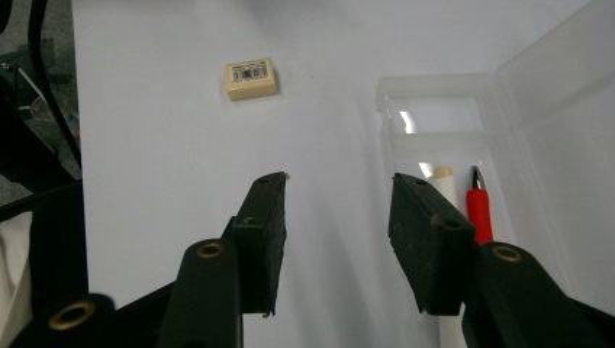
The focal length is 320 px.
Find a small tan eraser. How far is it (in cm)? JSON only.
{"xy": [248, 76], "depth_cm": 20.8}
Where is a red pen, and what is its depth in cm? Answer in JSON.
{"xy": [477, 199], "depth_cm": 17.1}
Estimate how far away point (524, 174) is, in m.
0.187
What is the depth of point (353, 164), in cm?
19.4
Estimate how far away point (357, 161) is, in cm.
19.5
